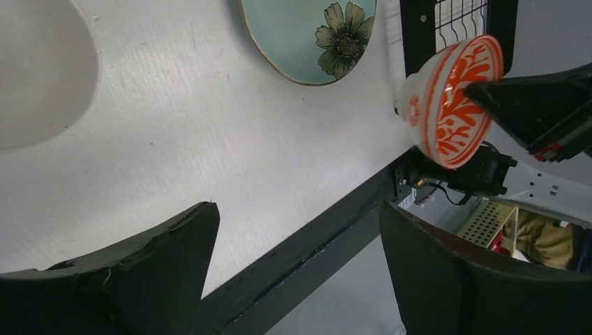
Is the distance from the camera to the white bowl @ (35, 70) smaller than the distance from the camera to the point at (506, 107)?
Yes.

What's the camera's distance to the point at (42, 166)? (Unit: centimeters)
24.3cm.

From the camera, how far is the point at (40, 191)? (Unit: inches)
9.7in.

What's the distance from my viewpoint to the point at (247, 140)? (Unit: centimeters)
35.1cm.

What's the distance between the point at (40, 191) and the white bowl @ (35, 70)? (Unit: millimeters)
98mm.

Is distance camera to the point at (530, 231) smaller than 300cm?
Yes.

